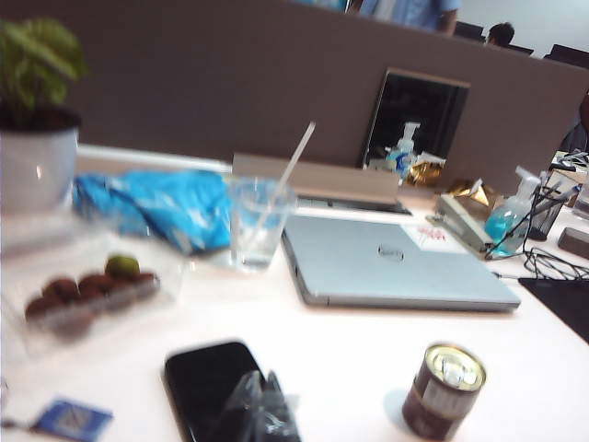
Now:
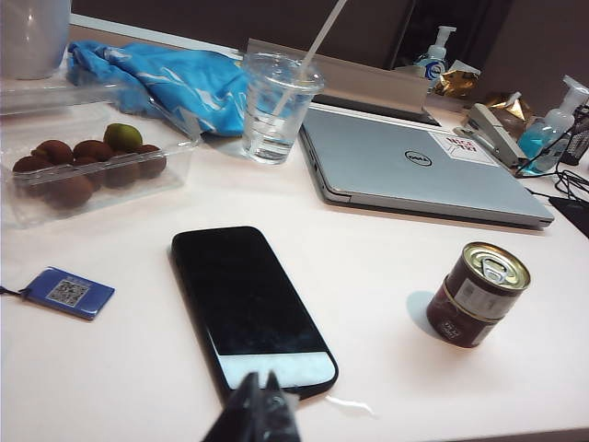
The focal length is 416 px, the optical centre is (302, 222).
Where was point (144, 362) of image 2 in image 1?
out of view
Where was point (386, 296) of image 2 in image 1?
[364, 398]
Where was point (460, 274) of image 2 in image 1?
[424, 377]
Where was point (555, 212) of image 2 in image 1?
[524, 293]
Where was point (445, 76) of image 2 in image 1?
[414, 168]
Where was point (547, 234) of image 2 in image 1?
[516, 317]
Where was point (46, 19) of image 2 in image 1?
[55, 164]
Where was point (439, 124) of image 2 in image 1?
[411, 213]
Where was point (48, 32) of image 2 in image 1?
[56, 174]
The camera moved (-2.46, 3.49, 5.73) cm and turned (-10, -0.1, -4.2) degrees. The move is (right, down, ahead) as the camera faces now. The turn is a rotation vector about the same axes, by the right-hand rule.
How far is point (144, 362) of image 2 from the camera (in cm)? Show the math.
Match in image 1: out of view, so can't triangulate
Estimated depth ≈ 26.8 cm
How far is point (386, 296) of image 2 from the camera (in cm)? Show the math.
Match in image 1: (364, 398)
Lens distortion: small
With the camera's turn undone = (364, 398) rotated by (10, 0.1, 4.2) degrees = (351, 321)
Disparity in x = 351 - 386 = -35 px
Pixels from centre = 351 - 302 = 49 px
Depth = (focal length × move right - pixels from centre × move ahead) / disparity = (416 × (-2.46) - 49 × 5.73) / (-35) = (-1023.36 - 280.77) / (-35) = -1304.13 / (-35) = 37.3 cm
